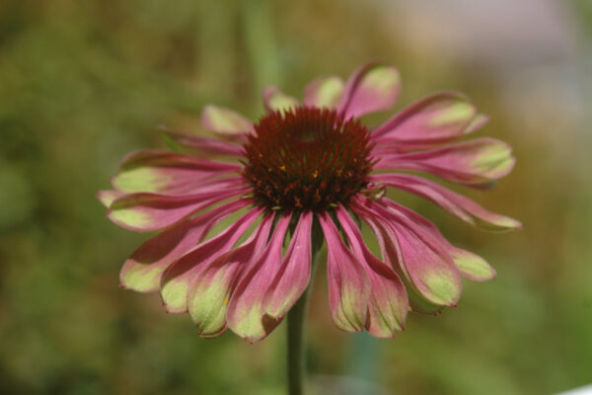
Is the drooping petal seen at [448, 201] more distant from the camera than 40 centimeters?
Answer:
No.
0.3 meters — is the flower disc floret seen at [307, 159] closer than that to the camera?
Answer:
Yes.
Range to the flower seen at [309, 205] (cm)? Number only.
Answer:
18.9
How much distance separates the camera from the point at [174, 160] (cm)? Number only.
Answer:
20.5
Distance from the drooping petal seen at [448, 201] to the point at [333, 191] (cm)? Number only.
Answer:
2.4
